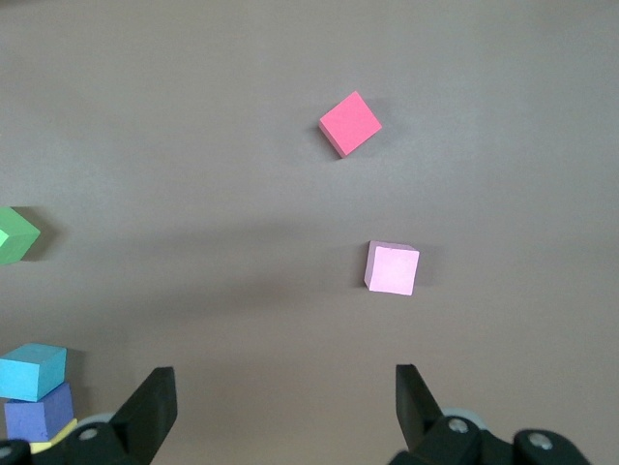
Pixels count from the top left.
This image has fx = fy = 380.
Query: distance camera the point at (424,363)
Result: 59.0 cm from the camera.
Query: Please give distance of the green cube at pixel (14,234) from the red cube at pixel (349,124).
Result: 49.3 cm
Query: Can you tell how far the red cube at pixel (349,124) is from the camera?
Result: It's roughly 48.7 cm from the lens.
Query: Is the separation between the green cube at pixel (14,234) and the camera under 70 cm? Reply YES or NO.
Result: YES
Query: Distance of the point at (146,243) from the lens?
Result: Around 57.5 cm.
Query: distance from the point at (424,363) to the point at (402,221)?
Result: It's about 22.9 cm.
